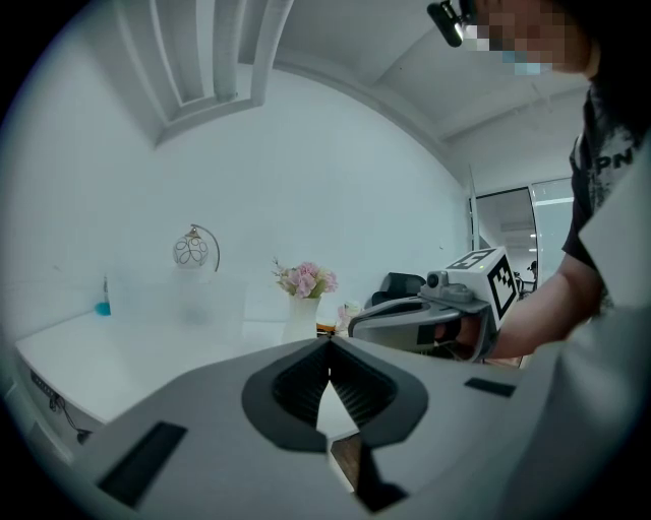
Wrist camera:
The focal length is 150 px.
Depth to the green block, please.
no green block in view
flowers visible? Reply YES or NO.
YES
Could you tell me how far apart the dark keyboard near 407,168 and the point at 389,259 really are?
dark keyboard not found
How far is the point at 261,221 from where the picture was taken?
about 68.7cm
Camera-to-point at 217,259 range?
about 59.6cm
